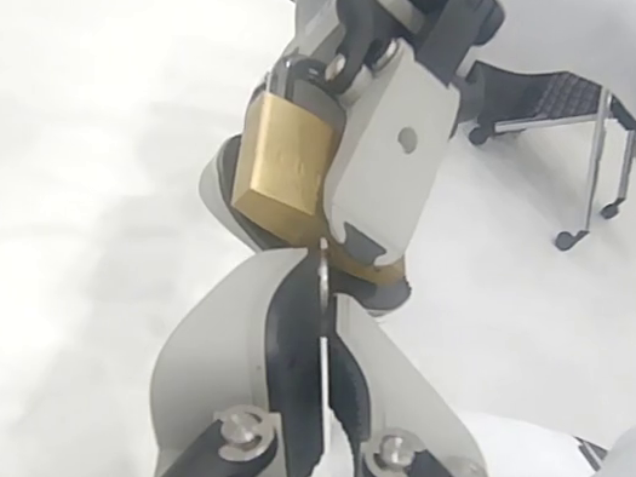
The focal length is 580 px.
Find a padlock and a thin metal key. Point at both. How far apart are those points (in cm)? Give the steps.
Padlock: pixel (286, 161), depth ≈ 12.5 cm
Thin metal key: pixel (325, 279), depth ≈ 12.7 cm
Gap across the image ≈ 2.7 cm
Depth gap = 12.7 - 12.5 = 0.2 cm
Straight-line distance = √(gap across the image² + depth gap²) = √(2.7² + 0.2²) = 2.7 cm
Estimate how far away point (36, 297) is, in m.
0.293
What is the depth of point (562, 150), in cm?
247.5
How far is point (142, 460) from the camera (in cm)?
27.6
